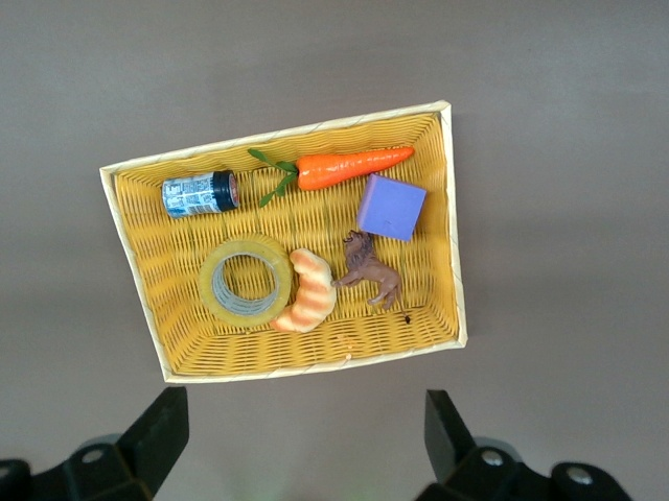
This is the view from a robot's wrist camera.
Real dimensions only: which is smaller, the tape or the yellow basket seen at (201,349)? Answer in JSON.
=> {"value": "tape"}
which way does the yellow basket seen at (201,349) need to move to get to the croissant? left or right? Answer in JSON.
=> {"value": "right"}
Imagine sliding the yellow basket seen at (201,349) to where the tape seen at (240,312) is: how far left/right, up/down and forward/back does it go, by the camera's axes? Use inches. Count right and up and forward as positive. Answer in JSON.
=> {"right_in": 2.6, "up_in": 2.3, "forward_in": -1.9}
